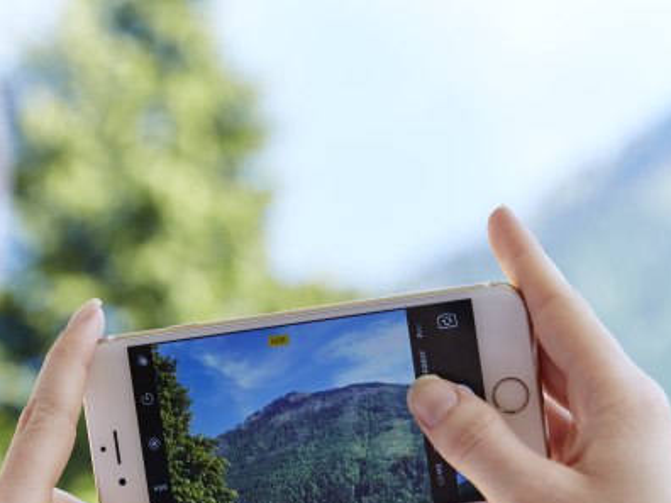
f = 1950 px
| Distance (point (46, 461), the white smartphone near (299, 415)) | 10.8 centimeters |
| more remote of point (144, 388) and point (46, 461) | Point (144, 388) |
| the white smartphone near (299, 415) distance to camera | 61.4 centimeters |
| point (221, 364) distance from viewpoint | 61.0 centimeters |
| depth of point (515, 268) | 57.2 centimeters |
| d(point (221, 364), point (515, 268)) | 9.9 centimeters |
